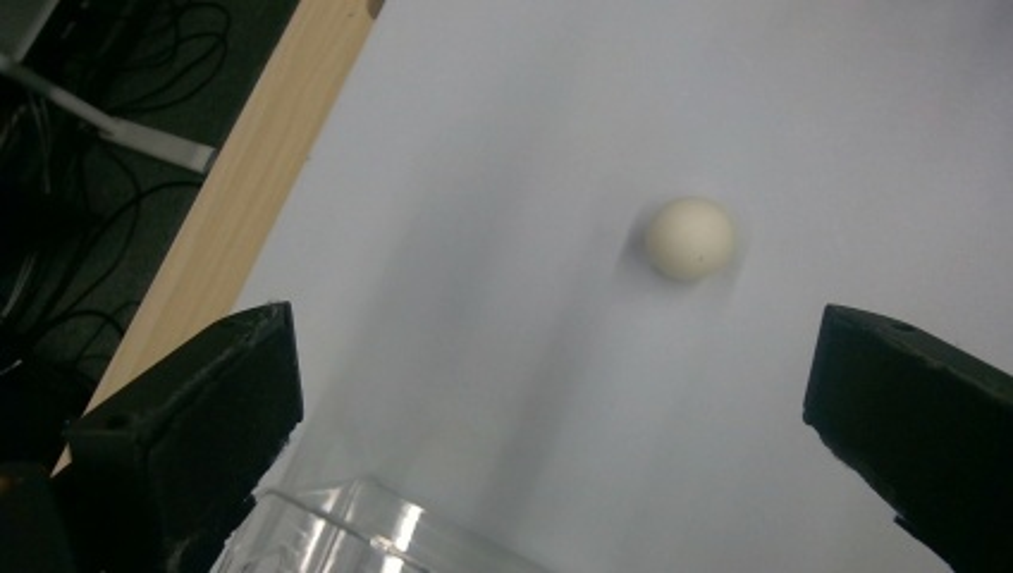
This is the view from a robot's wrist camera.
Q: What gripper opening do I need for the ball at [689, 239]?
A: 3.9cm
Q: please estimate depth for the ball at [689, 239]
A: 22.9cm
